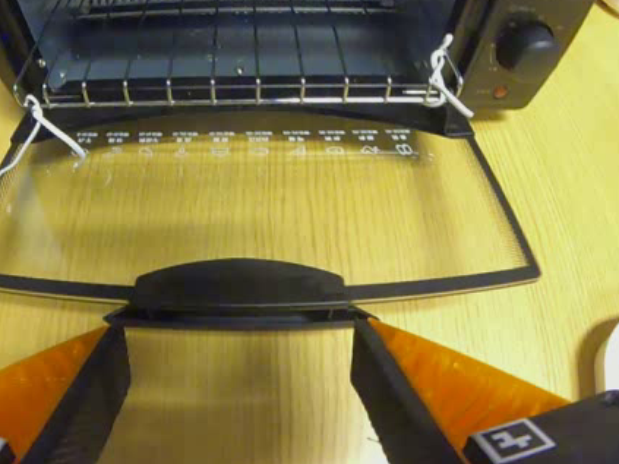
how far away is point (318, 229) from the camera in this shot 0.270 m
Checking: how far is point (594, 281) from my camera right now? 0.258 m
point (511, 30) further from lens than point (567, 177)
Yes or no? No
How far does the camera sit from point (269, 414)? 0.213 m
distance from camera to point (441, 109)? 0.286 m
